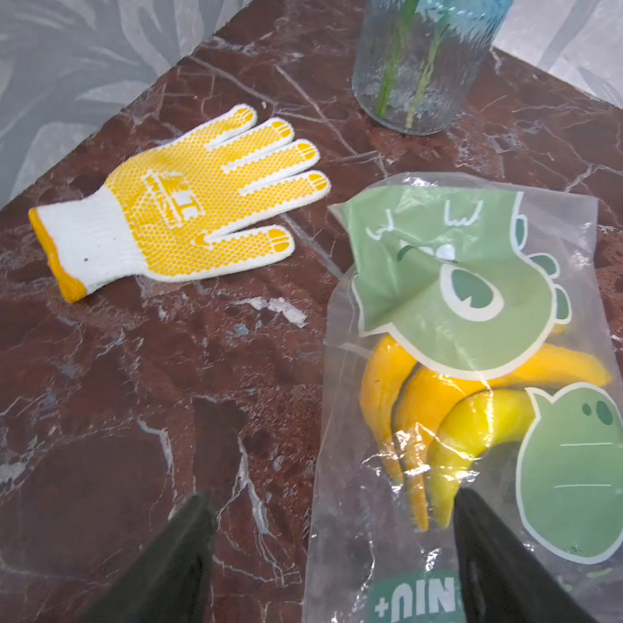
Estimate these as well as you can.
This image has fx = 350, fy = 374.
**To back off from the yellow banana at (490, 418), should the gripper head right or left in the camera's view?
A. right
B. left**
B

**If the yellow banana were pushed to the left in the image, would it end up nearer the photo's centre?
A. no
B. yes**
B

